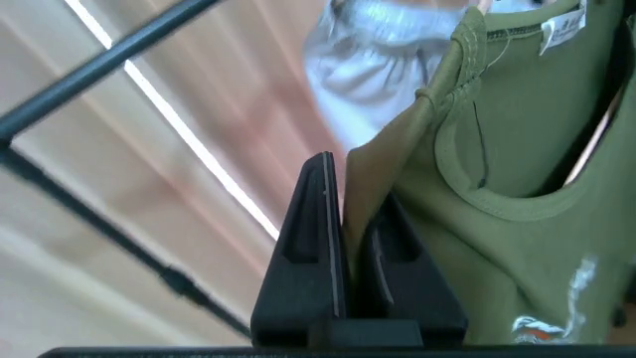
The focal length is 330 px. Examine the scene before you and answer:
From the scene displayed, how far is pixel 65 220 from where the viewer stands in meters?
0.682

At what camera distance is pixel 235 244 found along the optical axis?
89.6 centimetres

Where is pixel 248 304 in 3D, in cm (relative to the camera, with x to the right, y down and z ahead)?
(-20.4, 39.9, 100.9)

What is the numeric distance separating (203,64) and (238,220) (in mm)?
390

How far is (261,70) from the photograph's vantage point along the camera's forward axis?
0.671 meters

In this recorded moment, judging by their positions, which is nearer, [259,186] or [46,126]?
[46,126]

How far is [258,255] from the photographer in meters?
0.931

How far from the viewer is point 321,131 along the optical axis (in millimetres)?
809

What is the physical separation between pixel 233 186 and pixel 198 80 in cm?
25.7

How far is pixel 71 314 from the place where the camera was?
80.7cm

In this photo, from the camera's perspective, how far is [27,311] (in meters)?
0.752

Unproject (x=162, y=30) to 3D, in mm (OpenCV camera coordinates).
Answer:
(-206, -201, 435)

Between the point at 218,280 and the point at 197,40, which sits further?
the point at 218,280

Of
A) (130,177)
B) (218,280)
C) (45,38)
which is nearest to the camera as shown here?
(45,38)

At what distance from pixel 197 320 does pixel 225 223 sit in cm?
36.8

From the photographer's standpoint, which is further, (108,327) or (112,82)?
(108,327)

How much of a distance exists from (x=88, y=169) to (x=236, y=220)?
33.9 centimetres

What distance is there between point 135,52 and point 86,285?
635 mm

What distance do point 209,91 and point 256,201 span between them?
292 mm

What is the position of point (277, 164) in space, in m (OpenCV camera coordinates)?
(-0.091, -0.034, 0.808)

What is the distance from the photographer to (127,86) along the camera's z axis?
1.956 ft

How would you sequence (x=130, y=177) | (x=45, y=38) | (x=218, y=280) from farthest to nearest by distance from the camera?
1. (x=218, y=280)
2. (x=130, y=177)
3. (x=45, y=38)

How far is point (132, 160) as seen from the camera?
0.676 m
